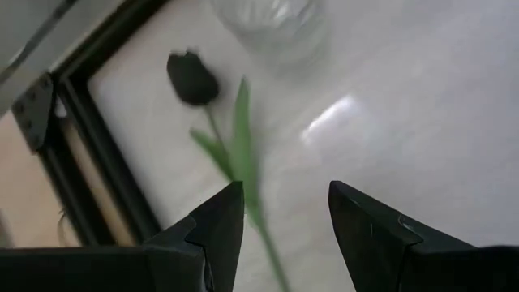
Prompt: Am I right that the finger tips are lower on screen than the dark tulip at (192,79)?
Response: yes

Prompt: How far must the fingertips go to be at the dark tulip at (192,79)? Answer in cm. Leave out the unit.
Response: 13.1

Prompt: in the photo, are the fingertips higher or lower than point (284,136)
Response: lower

